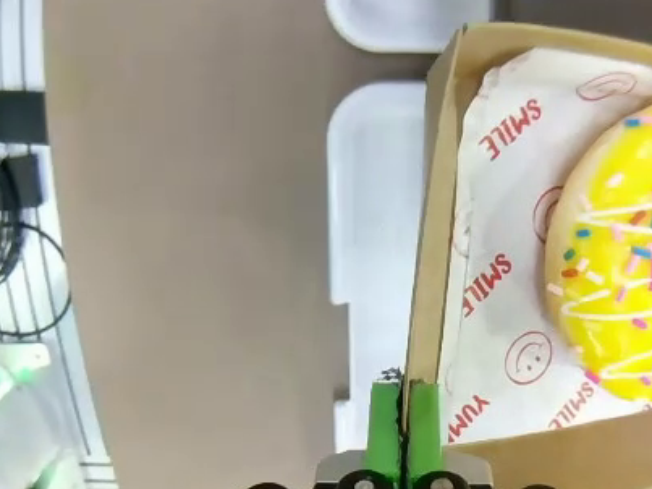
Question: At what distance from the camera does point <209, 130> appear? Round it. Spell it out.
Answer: Forty-seven centimetres

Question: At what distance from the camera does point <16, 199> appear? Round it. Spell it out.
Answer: Sixty-one centimetres

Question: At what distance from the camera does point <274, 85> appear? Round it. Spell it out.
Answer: Forty-six centimetres

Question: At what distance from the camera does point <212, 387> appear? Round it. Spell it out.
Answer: Fifty-four centimetres

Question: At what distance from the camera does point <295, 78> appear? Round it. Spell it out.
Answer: Forty-six centimetres

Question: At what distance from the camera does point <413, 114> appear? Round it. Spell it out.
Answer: Forty-six centimetres

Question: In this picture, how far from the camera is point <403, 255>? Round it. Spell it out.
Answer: Fifty centimetres

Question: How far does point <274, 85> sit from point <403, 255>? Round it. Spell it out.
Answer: Eighteen centimetres

